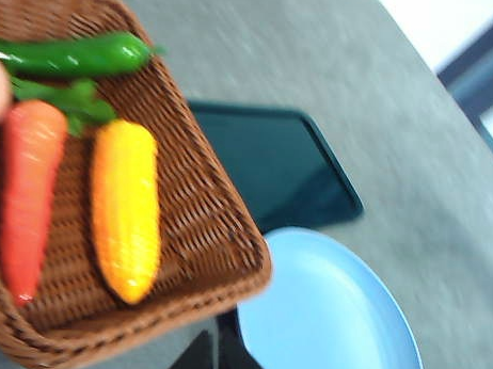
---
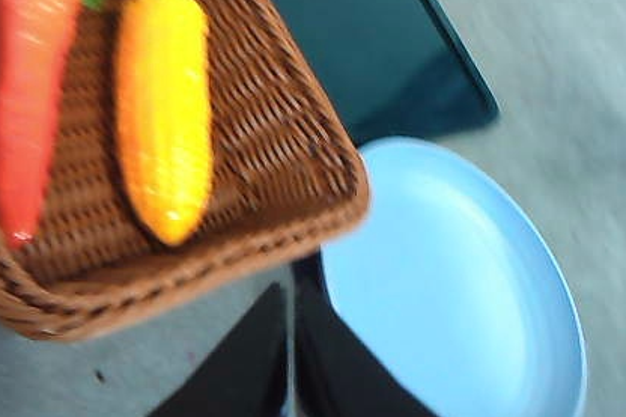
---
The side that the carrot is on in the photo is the left.
